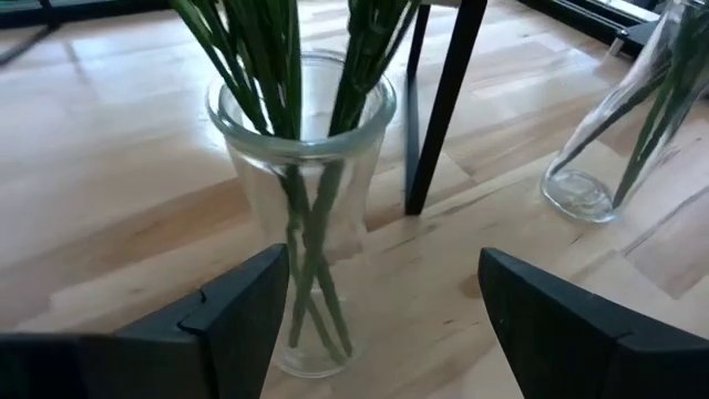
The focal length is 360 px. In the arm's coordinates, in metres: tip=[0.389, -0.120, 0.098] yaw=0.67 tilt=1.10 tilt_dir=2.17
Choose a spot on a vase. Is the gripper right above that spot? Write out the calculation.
Vase: at (604, 162)
Spot straight below the gripper: (351, 369)
Error right in the image ≈ 0.176 m
Error up in the image ≈ 0.134 m
Image right, in the arm's axes = (cos(yaw), sin(yaw)) = (cos(0.67), sin(0.67)) = (0.784, 0.621)
Image up, in the arm's axes = (-sin(yaw), cos(yaw)) = (-0.621, 0.784)
Move = error right × image right + error up × image up = 0.176 × (0.784, 0.621) + 0.134 × (-0.621, 0.784) = (0.055, 0.214) m
Target = tip + move = (0.389, -0.120) + (0.055, 0.214) = (0.444, 0.094) m
Distance to move = √(0.055² + 0.214²) = 0.221 m
Lined up (within 0.02 m)? 0.221 ≥ 0.02, so no
